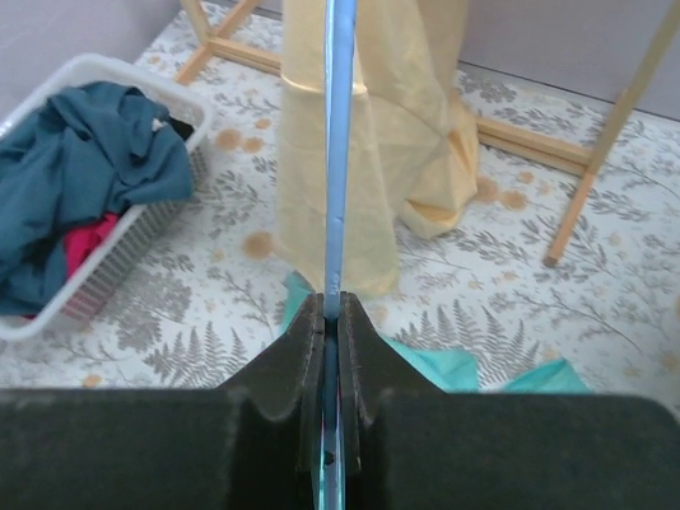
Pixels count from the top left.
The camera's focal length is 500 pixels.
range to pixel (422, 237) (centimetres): 58
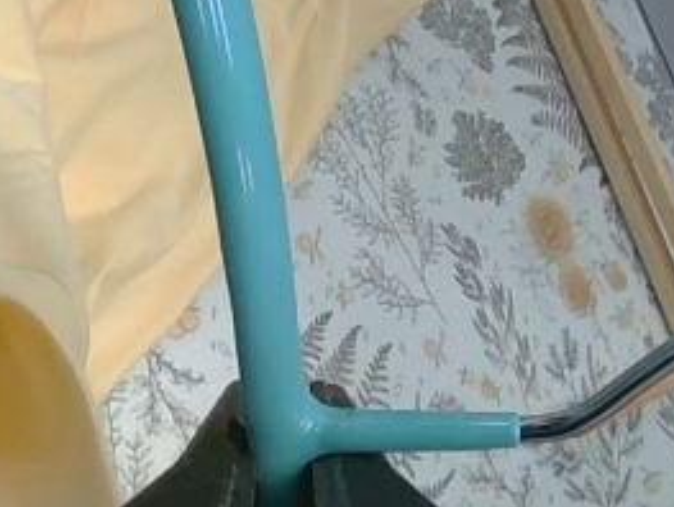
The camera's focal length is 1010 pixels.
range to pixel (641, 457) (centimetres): 59
